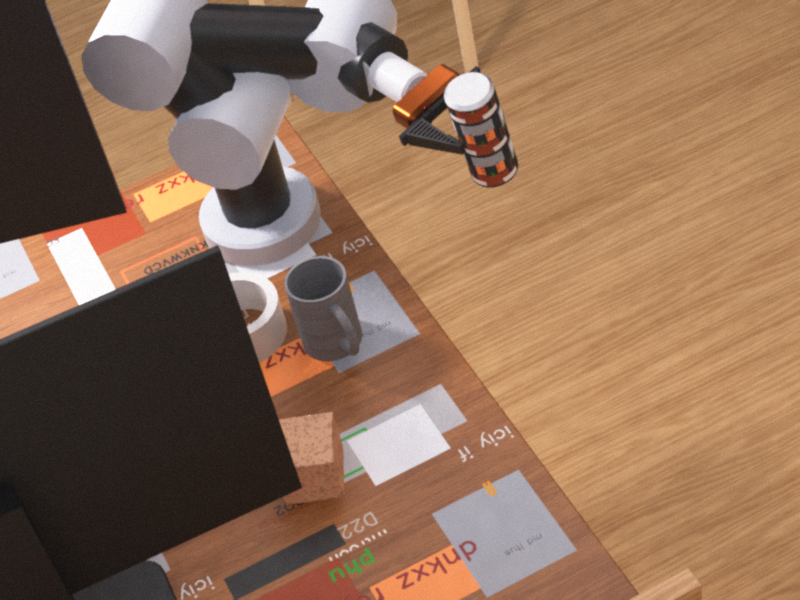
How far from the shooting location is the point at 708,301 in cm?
297.0

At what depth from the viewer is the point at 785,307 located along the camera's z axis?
2.932m

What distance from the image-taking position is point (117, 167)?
11.380 ft

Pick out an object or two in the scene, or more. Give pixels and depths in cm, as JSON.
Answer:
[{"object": "can", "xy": [481, 129], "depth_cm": 181.8}, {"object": "mug", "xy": [323, 308], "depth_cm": 183.3}]

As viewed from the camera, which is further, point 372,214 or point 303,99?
point 372,214

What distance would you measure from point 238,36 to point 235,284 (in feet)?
0.891

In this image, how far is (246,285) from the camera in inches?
76.29

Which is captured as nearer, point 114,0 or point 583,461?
point 114,0

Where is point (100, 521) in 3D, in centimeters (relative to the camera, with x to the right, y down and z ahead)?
(-26.5, 19.6, 155.0)

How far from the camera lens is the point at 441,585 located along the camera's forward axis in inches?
65.86

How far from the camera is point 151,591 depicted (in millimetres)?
1712

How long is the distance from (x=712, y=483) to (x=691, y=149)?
30.08 inches

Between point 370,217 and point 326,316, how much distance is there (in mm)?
1417

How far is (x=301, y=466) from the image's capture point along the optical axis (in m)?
1.726

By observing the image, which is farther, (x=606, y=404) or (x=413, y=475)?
(x=606, y=404)

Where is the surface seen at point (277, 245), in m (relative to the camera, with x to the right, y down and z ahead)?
(-0.139, -0.062, 1.991)

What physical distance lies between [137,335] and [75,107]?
1.481 ft

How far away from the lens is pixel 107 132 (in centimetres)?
354.8
